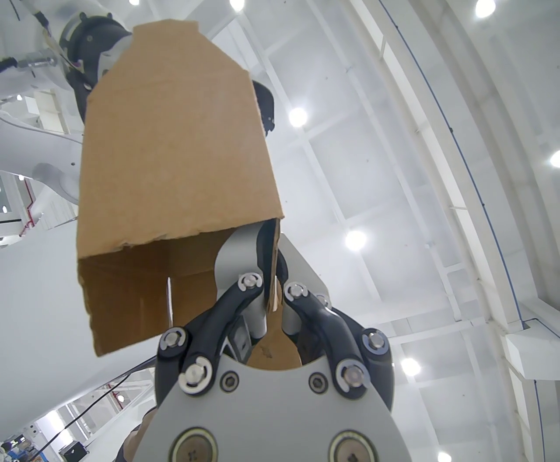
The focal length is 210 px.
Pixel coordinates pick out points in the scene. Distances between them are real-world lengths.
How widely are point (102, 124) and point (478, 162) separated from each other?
5.370m

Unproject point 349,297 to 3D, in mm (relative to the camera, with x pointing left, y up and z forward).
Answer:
(-1860, -1481, 5043)

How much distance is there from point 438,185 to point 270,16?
5.252 m

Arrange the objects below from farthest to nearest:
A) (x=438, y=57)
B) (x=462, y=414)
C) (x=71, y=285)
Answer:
(x=462, y=414)
(x=438, y=57)
(x=71, y=285)

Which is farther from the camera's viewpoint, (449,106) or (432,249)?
(432,249)

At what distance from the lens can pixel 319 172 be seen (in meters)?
4.784

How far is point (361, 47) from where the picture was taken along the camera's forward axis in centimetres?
412.5

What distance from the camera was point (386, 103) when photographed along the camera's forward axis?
4.198 m

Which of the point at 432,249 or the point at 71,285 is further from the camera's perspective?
the point at 432,249

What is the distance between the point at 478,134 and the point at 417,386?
5253 millimetres

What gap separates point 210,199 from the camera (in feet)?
0.310

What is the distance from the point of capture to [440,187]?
13.404ft

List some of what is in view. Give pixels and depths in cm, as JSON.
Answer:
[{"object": "carton", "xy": [175, 144], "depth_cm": 9.9}]

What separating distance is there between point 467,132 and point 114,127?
537.8cm

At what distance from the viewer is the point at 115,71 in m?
0.105

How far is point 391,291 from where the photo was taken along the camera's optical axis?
183.72 inches

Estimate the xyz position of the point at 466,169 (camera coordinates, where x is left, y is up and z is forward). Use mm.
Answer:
(-3528, 1220, 3600)

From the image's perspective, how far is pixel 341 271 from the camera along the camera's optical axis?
16.442ft
